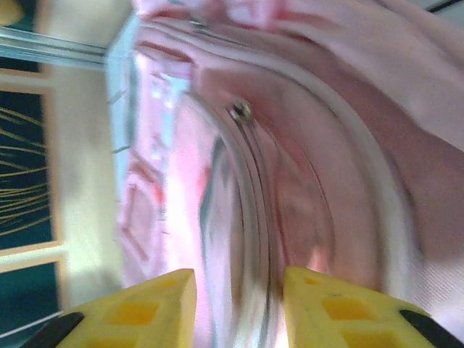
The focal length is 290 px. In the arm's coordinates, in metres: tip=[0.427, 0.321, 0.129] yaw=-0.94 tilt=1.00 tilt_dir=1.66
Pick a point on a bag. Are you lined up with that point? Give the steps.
Bag: pixel (254, 217)
Spot straight below the gripper: (250, 278)
Error right in the picture: about -0.002 m
Error up in the picture: about 0.020 m
Picture right, in the arm's axes = (cos(yaw), sin(yaw)) = (cos(-0.94), sin(-0.94)) = (0.590, -0.808)
Picture up, in the arm's axes = (-sin(yaw), cos(yaw)) = (0.808, 0.590)
Move = error right * picture right + error up * picture up = -0.002 * (0.590, -0.808) + 0.020 * (0.808, 0.590) = (0.015, 0.013) m
New position = tip + move = (0.427, 0.321) + (0.015, 0.013) = (0.442, 0.334) m
Distance to move = sqrt(0.015^2 + 0.013^2) = 0.01985 m
Lined up (within 0.02 m)? 0.01985 < 0.02, so yes
